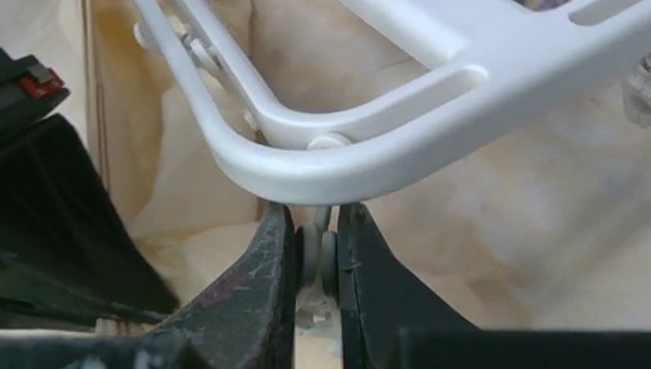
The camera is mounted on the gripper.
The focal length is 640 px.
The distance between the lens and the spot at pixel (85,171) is 8.6 inches.
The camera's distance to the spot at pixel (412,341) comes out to 1.4 inches.
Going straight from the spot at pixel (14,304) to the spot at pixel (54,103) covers 2.4 inches.
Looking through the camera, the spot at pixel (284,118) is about 5.3 inches away.
